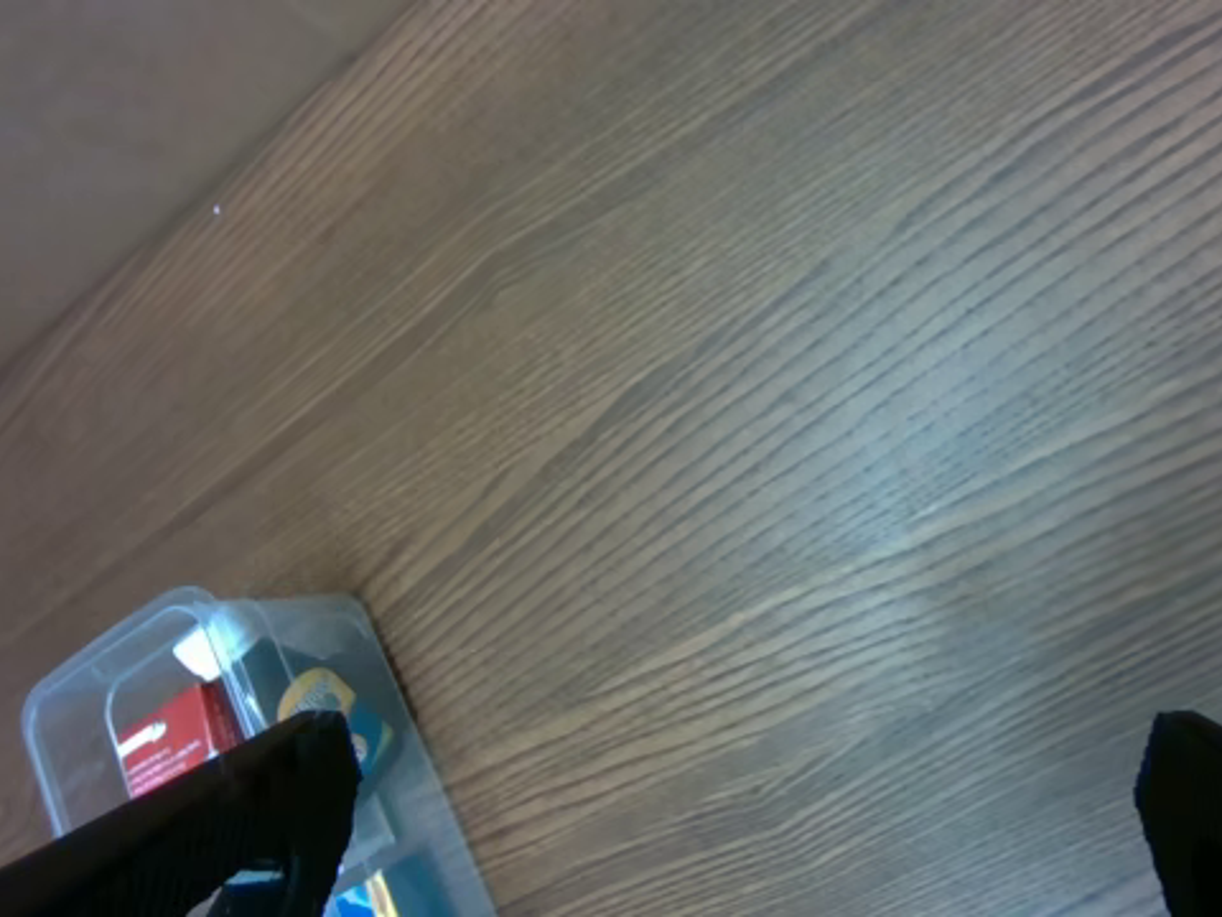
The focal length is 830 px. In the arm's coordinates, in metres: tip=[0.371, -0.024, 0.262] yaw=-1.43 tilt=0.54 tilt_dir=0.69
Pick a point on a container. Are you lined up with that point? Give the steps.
Container: at (248, 645)
Going straight down, the gripper lands at: (929, 552)
Error right in the image ≈ -0.298 m
Error up in the image ≈ -0.046 m
Image right, in the arm's axes = (cos(yaw), sin(yaw)) = (cos(-1.43), sin(-1.43)) = (0.140, -0.990)
Image up, in the arm's axes = (-sin(yaw), cos(yaw)) = (0.990, 0.140)
Move = error right × image right + error up × image up = -0.298 × (0.140, -0.990) + (-0.046) × (0.990, 0.140) = (-0.087, 0.289) m
New position = tip + move = (0.371, -0.024) + (-0.087, 0.289) = (0.284, 0.265) m
Length of the move = √((-0.087)² + 0.289²) = 0.302 m
Lined up (within 0.02 m)? 0.302 ≥ 0.02, so no
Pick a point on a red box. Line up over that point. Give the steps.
Red box: at (192, 729)
Going straight down, the gripper lands at: (929, 552)
Error right in the image ≈ -0.336 m
Error up in the image ≈ -0.089 m
Image right, in the arm's axes = (cos(yaw), sin(yaw)) = (cos(-1.43), sin(-1.43)) = (0.140, -0.990)
Image up, in the arm's axes = (-sin(yaw), cos(yaw)) = (0.990, 0.140)
Move = error right × image right + error up × image up = -0.336 × (0.140, -0.990) + (-0.089) × (0.990, 0.140) = (-0.135, 0.320) m
New position = tip + move = (0.371, -0.024) + (-0.135, 0.320) = (0.236, 0.296) m
Length of the move = √((-0.135)² + 0.320²) = 0.347 m
Lined up before moving (within 0.02 m)? 0.347 ≥ 0.02, so no
